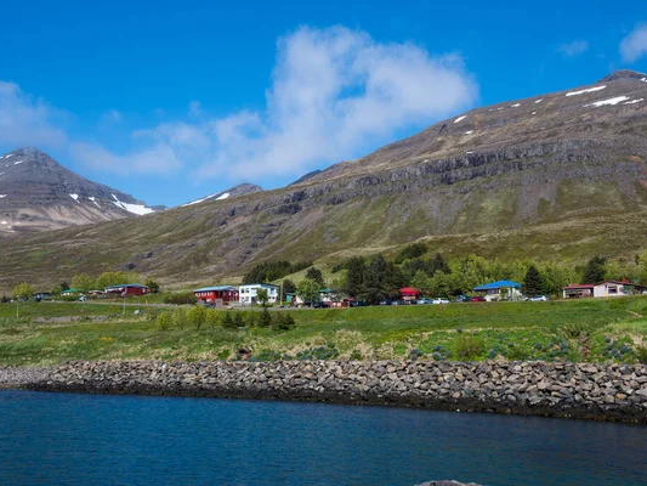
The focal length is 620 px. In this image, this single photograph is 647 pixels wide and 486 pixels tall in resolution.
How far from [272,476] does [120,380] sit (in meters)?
34.1

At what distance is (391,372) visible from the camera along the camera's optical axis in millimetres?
51773

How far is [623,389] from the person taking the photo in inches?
1696

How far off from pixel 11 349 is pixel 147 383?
2924 centimetres

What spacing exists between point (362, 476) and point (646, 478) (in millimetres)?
13374

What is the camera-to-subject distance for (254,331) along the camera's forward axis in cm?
7537

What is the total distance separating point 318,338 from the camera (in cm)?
6513

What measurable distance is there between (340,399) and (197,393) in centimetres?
1370

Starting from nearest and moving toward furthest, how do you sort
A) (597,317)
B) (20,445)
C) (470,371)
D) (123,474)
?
1. (123,474)
2. (20,445)
3. (470,371)
4. (597,317)

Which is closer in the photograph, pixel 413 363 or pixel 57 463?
pixel 57 463

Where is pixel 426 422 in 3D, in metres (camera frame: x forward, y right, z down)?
(42.33, 7.00, 12.15)

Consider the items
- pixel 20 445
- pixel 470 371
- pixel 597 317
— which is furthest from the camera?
pixel 597 317

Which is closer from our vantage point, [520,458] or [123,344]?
[520,458]

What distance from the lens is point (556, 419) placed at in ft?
139

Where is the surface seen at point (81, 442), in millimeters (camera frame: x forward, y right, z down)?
(38099, -14684, 12148)

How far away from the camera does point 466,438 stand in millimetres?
37564

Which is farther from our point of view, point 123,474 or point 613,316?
point 613,316

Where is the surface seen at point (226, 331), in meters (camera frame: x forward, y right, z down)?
(76.83, -11.92, 10.82)

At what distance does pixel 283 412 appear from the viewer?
4680 cm

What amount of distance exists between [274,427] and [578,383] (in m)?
21.9

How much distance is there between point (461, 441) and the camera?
1447 inches

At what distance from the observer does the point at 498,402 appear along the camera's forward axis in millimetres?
45411

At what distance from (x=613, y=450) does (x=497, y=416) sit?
10.2 metres
